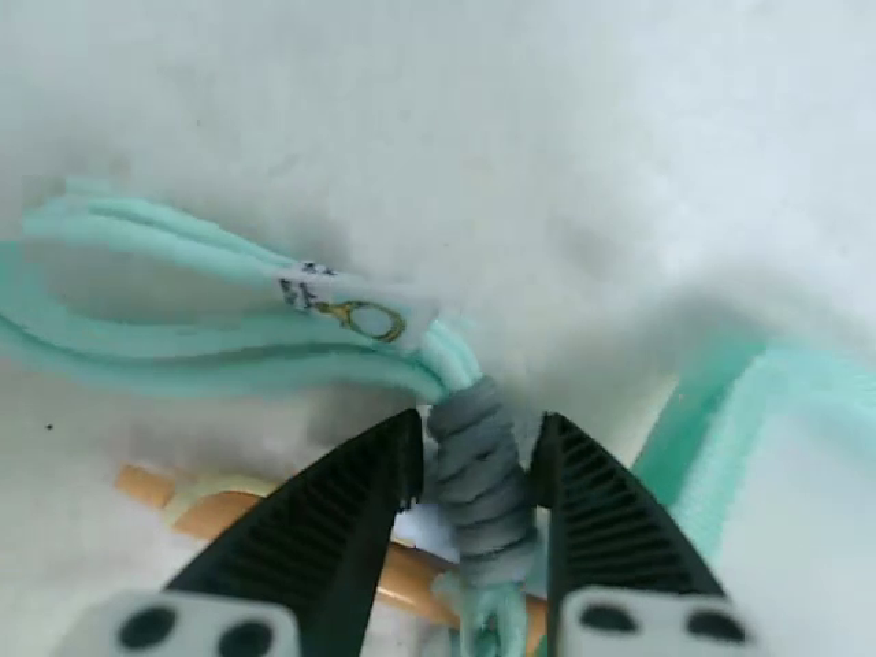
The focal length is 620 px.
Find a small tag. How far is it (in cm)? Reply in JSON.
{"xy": [385, 314], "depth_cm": 13.2}
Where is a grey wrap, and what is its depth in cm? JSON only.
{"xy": [479, 478], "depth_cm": 12.6}
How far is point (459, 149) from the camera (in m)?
0.143
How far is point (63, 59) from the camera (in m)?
0.129
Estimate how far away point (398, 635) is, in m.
0.173
